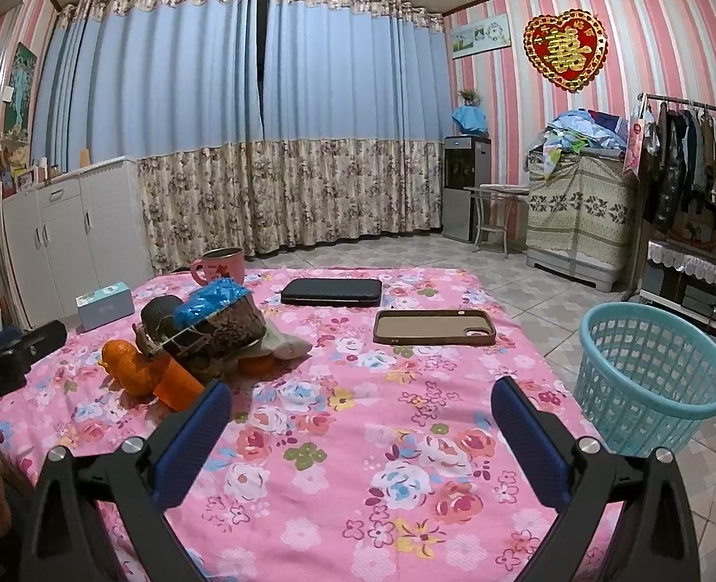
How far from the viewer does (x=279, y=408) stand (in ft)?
0.83

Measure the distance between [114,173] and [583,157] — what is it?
279.7cm

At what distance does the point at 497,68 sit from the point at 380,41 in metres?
1.14

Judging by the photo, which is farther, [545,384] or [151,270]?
[151,270]

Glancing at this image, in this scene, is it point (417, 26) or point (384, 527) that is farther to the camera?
point (417, 26)

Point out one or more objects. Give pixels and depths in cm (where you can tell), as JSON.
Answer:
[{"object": "turquoise basket", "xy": [653, 376]}, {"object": "black case", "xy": [331, 292], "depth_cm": 47.5}, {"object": "torn printed wrapper", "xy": [229, 332], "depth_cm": 26.1}, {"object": "crumpled blue plastic bag", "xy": [208, 299], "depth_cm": 28.7}, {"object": "pink floral tablecloth", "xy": [359, 488], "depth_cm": 17.9}, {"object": "brown phone case", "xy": [433, 327], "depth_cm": 38.5}]

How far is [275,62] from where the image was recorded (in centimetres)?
198.2

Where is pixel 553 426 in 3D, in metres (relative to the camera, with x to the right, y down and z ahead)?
(0.056, 0.039, 0.071)

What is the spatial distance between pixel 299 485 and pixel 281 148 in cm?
252.8

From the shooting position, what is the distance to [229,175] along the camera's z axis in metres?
2.13

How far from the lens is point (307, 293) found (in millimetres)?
474

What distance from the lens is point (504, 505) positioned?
15.2 cm

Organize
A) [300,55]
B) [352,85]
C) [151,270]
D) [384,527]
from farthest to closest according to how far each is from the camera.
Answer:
[352,85], [300,55], [151,270], [384,527]

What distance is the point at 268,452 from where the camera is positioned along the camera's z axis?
206 millimetres

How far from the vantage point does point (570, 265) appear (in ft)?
5.88

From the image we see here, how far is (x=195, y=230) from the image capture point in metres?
2.16

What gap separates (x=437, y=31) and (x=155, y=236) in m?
3.42

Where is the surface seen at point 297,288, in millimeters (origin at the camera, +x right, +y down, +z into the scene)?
(-95, -3, 490)
